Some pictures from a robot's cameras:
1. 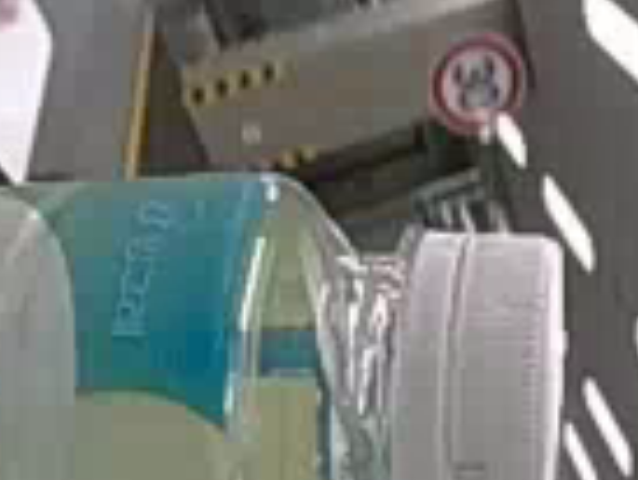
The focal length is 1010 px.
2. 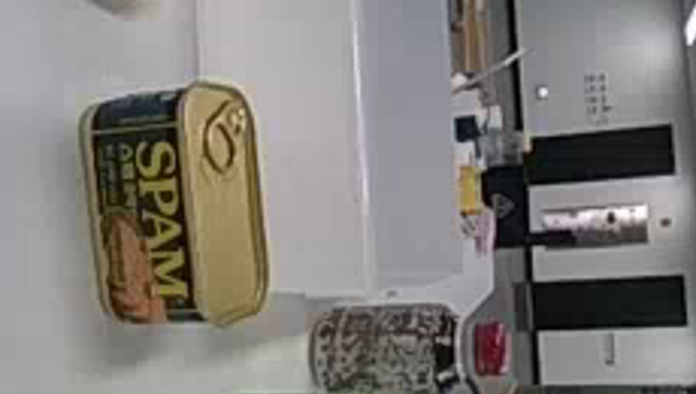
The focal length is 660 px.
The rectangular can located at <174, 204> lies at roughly 0.9 ft from the camera.
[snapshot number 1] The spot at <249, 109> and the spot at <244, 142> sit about 0.9 ft from each other.
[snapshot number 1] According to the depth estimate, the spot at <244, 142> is 27.5 ft from the camera.
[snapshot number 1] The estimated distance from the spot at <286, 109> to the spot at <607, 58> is 10.0 ft.
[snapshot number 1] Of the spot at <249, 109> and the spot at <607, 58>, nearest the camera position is the spot at <607, 58>.
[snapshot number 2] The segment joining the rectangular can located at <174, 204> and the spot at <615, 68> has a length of 27.9 ft.
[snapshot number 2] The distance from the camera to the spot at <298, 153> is 1.1 ft.
